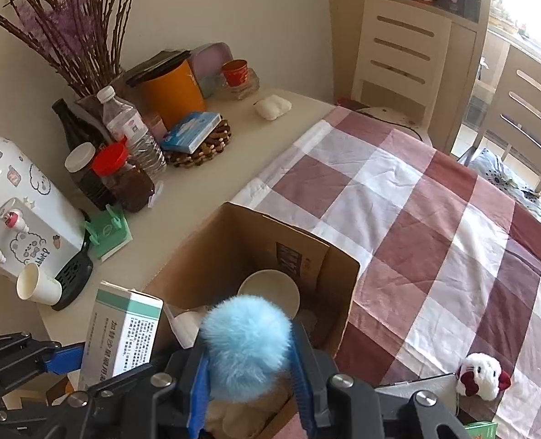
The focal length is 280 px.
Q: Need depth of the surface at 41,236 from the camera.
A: 382 millimetres
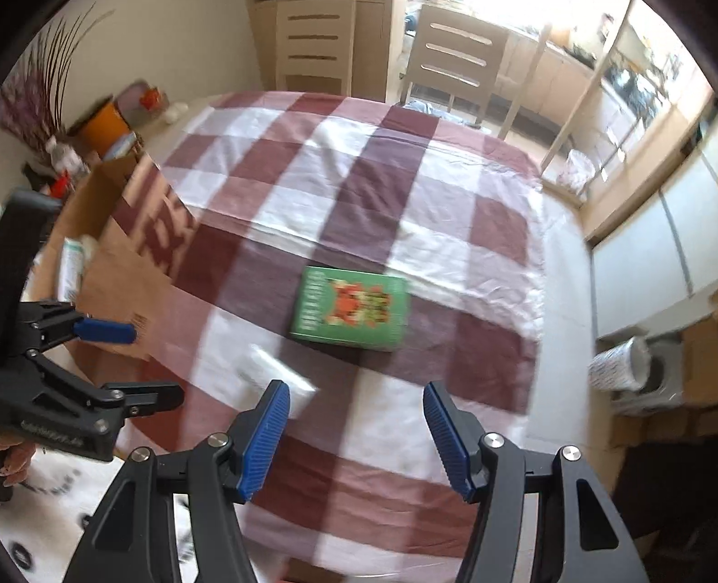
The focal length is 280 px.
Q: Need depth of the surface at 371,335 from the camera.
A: 284 millimetres
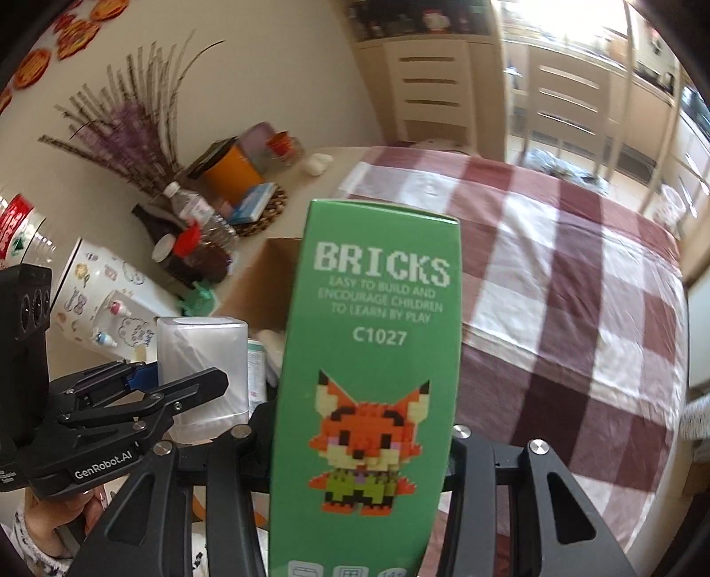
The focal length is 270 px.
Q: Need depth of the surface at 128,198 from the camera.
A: 465 millimetres
